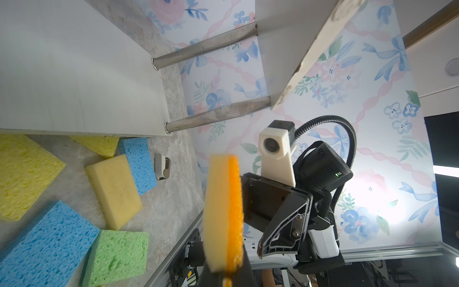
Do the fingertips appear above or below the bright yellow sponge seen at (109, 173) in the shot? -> below
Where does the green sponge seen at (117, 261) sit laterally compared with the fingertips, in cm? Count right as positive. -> -18.2
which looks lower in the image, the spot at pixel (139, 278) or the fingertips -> the spot at pixel (139, 278)
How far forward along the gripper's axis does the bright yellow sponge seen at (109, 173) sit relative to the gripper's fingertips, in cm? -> 17.1
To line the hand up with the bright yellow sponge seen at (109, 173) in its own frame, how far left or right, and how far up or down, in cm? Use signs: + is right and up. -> -20.8, -8.1
